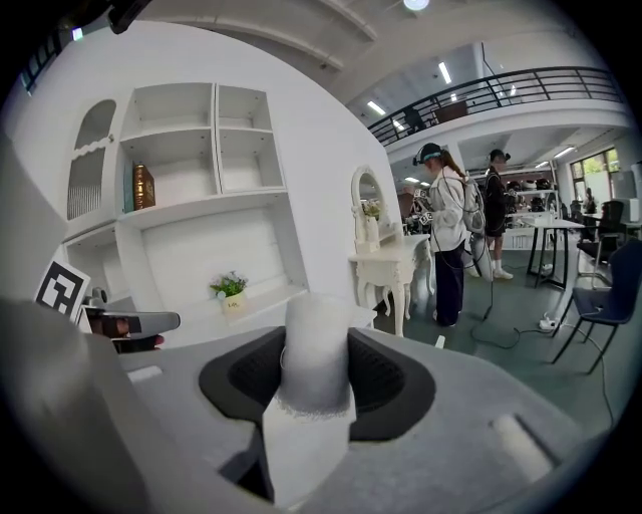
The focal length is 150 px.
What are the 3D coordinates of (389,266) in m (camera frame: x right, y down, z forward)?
(0.501, 0.090, 1.019)

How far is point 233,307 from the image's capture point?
0.619 m

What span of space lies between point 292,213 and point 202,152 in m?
0.561

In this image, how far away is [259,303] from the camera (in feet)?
2.247

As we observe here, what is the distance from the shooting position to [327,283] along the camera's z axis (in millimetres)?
1108

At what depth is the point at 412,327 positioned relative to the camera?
4.041 ft

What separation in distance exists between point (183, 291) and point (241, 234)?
1.344ft

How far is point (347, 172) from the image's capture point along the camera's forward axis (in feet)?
4.209

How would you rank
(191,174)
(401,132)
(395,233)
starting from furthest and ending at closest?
(401,132)
(395,233)
(191,174)

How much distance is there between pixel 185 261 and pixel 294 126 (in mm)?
1113

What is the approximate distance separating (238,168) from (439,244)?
1.430 meters

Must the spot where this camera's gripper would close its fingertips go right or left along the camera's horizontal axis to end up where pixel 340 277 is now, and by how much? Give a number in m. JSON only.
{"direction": "right", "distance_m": 0.181}

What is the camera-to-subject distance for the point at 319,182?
1068 mm

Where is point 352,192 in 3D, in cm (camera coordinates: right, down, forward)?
(30.6, -55.7, 131.0)

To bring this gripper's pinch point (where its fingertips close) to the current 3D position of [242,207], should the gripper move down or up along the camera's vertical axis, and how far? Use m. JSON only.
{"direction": "up", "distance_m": 0.290}

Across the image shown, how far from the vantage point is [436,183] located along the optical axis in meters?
0.914

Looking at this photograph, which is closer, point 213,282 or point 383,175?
point 213,282

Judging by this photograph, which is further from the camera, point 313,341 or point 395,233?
point 395,233

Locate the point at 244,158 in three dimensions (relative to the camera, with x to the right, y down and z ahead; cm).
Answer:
(-42.4, -54.5, 73.7)

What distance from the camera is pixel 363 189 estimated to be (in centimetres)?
144.3

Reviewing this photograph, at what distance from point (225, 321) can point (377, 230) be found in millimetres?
1288

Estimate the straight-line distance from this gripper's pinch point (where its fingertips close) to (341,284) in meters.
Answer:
1.133

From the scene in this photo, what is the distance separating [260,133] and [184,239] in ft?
2.012

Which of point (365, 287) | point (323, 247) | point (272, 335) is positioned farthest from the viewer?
point (365, 287)

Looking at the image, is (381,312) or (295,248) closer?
(295,248)

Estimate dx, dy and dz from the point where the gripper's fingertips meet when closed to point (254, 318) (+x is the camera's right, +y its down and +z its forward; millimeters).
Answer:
(-258, 214, 467)

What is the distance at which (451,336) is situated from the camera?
93.6 centimetres
